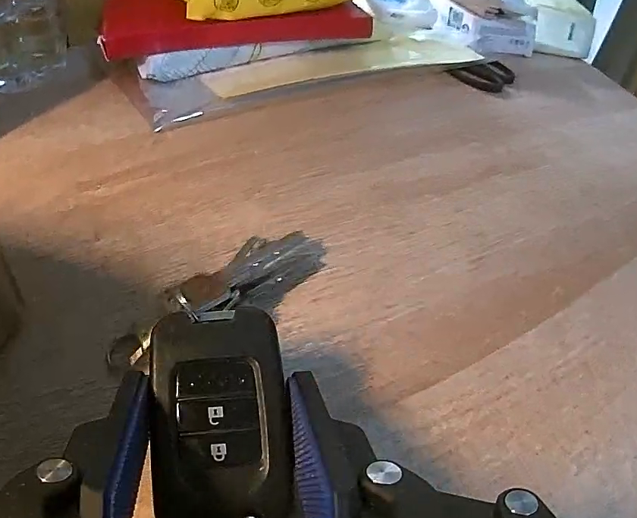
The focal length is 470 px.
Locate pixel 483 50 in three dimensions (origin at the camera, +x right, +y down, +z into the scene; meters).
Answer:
(0.142, -0.166, 0.341)

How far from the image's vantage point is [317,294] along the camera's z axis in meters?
0.17

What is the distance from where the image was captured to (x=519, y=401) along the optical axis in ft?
0.49

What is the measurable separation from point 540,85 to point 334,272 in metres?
0.27

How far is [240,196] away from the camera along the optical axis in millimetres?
204

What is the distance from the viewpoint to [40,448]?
0.381 ft

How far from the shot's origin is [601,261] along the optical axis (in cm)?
20.2

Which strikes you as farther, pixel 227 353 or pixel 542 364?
pixel 542 364

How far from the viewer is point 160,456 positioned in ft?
0.32

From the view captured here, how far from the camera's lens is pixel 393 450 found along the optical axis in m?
0.14

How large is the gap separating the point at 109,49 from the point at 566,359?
286mm

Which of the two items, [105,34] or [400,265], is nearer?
[400,265]

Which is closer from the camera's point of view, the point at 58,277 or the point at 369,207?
the point at 58,277

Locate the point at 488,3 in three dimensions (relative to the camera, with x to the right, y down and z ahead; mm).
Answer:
(145, -197, 315)

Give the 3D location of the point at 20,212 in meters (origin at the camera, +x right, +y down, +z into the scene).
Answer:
(-0.136, -0.022, 0.183)

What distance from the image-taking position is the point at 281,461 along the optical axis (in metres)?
0.10

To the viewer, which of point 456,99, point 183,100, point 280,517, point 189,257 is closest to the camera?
point 280,517

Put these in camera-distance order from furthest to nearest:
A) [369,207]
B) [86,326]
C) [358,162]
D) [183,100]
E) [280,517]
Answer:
[183,100] → [358,162] → [369,207] → [86,326] → [280,517]

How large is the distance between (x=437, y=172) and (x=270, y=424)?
0.546 feet

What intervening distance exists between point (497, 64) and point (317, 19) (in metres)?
0.15

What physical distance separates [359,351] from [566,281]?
10.7cm

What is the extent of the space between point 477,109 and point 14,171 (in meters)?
0.28

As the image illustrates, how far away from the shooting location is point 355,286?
0.578 feet
